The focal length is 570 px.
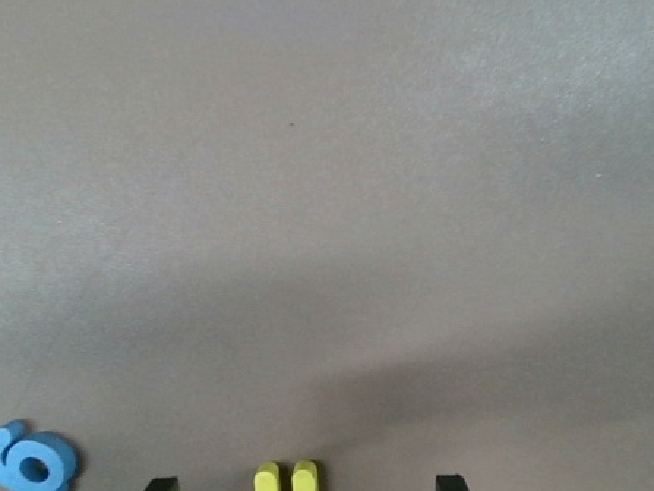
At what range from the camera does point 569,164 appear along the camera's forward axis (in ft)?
0.640

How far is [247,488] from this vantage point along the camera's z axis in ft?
0.710

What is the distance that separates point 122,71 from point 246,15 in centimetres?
4.8

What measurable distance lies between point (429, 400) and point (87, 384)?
0.132 m

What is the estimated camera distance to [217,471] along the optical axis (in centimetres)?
21.7

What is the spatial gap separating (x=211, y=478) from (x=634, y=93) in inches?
8.21

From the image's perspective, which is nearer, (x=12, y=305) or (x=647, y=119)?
(x=647, y=119)

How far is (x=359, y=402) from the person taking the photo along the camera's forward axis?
20.9cm

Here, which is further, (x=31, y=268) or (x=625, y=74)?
(x=31, y=268)

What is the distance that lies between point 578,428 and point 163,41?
0.671 ft

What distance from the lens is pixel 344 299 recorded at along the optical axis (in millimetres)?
206

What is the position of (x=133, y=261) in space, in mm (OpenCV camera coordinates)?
(-71, 6, 212)

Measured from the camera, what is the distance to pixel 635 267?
196 millimetres

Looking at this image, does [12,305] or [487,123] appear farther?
[12,305]

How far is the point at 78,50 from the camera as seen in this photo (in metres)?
0.206

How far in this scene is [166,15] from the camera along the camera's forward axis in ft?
0.665

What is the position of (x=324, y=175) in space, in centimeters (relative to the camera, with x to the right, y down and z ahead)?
(-0.1, -2.4, 20.3)

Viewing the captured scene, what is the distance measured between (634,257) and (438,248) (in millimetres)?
69

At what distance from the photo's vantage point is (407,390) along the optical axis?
207 millimetres

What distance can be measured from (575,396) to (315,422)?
3.84 inches

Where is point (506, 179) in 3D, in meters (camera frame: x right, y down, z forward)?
(0.063, -0.023, 0.197)
